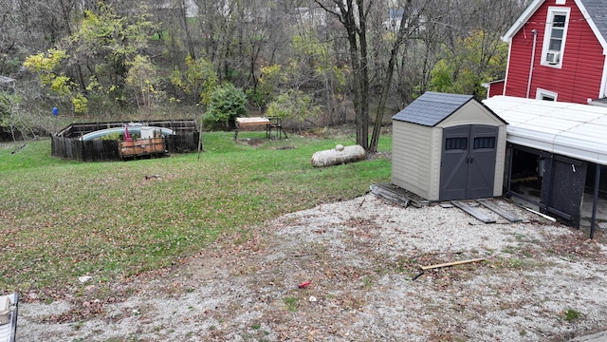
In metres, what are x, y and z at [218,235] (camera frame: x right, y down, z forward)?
(-2.17, 1.64, 11.98)

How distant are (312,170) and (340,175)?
1.67 m

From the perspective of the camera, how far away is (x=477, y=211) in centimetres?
1231

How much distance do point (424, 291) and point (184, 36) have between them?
38.6 m

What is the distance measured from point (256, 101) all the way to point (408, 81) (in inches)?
514

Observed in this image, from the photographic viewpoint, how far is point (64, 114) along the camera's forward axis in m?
35.8

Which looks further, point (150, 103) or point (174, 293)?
point (150, 103)

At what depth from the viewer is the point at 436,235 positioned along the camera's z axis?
11000mm

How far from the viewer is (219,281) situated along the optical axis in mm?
9227

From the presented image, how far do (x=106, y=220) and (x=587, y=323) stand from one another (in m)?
11.8

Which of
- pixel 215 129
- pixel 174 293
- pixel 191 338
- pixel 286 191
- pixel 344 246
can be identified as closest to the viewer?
pixel 191 338

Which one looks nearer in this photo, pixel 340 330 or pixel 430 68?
pixel 340 330

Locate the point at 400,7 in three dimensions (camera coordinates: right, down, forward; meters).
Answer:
(6.57, -11.05, 31.62)

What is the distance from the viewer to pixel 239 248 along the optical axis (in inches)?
431

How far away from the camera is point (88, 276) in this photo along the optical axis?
987 centimetres

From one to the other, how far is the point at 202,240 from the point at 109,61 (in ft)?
105

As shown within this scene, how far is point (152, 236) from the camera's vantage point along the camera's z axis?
1201 cm

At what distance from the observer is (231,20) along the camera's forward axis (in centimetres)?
3969

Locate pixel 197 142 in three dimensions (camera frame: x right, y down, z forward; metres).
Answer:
(-6.23, -1.71, 27.59)

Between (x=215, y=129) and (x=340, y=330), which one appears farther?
(x=215, y=129)

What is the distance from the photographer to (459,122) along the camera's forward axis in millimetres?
12398

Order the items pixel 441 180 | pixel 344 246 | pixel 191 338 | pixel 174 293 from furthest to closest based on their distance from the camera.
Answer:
pixel 441 180 → pixel 344 246 → pixel 174 293 → pixel 191 338

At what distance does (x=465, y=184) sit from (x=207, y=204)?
25.2 ft
